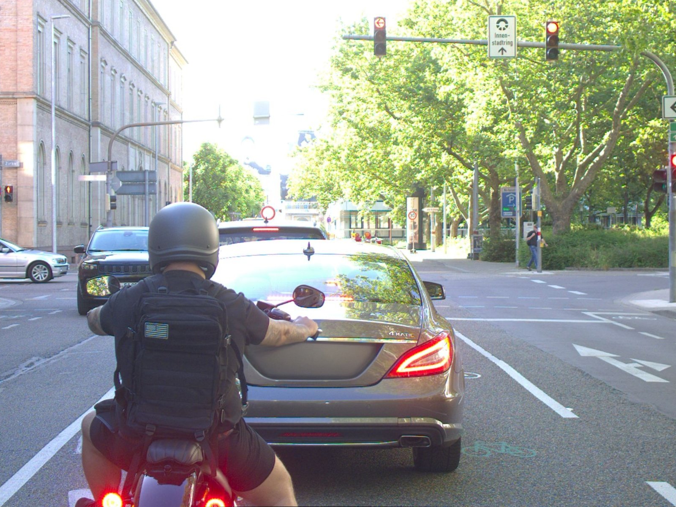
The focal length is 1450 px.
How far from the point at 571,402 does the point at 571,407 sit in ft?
1.37

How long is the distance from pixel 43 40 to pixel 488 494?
41.9 m

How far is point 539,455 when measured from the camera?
32.6ft

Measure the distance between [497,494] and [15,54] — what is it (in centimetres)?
4228

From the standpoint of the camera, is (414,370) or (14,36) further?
(14,36)

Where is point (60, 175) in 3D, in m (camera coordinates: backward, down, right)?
(-50.97, -2.71, -9.80)

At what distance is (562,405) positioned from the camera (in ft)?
41.5

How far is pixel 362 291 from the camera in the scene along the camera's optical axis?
29.3 feet

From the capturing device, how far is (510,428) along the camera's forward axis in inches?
440

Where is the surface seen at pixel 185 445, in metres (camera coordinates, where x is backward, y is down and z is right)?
(-4.73, 0.63, -0.50)

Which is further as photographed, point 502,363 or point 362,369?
point 502,363

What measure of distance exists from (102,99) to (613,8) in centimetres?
2145

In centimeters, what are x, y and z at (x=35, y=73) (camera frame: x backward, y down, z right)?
(-4811, -596, -1009)

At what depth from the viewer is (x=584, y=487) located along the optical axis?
8.65 metres

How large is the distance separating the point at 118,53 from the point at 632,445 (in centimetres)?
5458

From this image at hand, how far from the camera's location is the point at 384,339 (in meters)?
8.02

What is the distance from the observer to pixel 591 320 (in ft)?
82.2

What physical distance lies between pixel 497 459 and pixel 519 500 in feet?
4.81

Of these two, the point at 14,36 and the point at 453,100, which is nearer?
the point at 14,36

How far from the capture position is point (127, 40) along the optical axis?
65472 mm

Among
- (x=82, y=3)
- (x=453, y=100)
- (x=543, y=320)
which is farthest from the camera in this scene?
(x=453, y=100)

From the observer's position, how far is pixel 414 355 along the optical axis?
8004mm

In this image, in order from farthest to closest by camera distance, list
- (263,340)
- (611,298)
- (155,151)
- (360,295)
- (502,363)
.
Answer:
(155,151) → (611,298) → (502,363) → (360,295) → (263,340)
